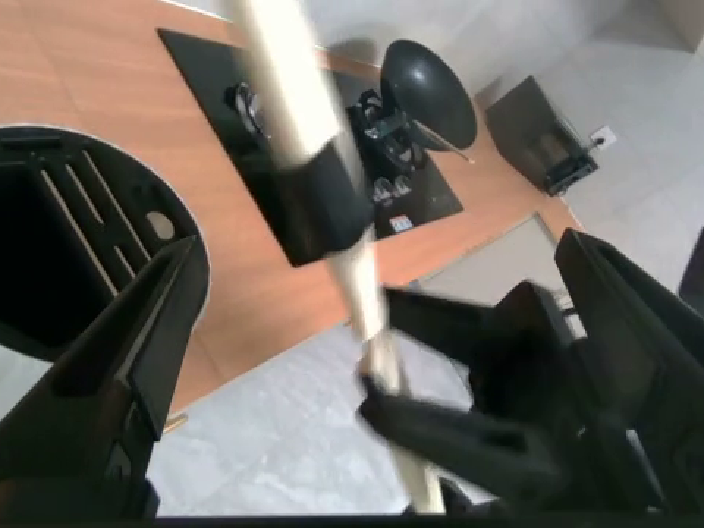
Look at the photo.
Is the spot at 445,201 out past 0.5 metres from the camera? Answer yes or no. yes
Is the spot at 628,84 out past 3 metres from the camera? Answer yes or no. no
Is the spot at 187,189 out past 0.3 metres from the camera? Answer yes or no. yes
